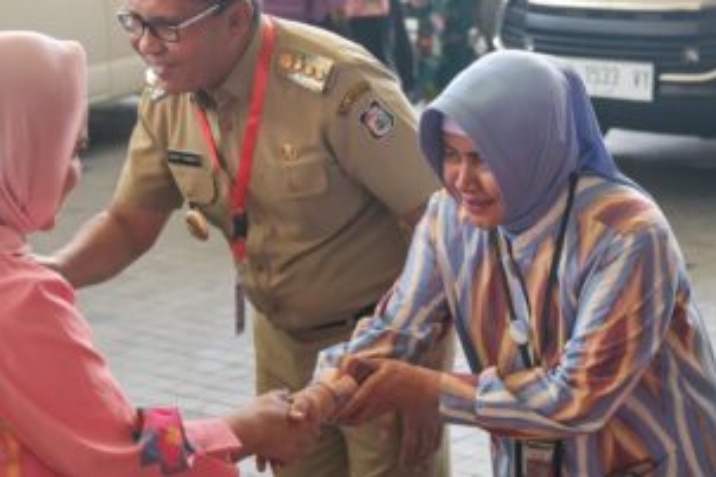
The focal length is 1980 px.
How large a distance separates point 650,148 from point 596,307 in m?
7.57

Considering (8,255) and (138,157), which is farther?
(138,157)

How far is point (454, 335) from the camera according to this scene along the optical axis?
3839 mm

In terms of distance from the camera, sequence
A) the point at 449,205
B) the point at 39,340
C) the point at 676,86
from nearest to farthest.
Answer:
the point at 39,340, the point at 449,205, the point at 676,86

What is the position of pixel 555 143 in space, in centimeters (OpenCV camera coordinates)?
(33, -16, 331)

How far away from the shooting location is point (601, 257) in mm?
3298

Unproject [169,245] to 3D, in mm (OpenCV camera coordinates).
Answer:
(-865, 32, 9072)

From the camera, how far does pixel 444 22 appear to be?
37.0 feet

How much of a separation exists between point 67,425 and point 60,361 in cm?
9

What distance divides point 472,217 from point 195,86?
0.78 metres

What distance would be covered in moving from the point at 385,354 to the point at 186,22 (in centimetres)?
75

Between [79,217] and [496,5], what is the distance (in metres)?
2.49

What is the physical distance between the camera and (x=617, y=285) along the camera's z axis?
3257mm

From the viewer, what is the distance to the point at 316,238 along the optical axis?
156 inches

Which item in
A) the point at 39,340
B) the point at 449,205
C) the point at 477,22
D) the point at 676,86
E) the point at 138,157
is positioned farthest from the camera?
the point at 477,22

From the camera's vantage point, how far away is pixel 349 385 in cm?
354

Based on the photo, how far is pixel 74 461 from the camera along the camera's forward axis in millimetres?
2848

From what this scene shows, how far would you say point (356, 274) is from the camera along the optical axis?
13.0 feet

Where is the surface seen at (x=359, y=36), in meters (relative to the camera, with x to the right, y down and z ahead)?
(0.00, -1.12, 11.05)

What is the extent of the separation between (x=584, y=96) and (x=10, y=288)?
1.14m

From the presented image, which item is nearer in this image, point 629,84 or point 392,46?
point 629,84

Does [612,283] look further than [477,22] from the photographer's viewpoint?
No

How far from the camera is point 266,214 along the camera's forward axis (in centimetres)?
398
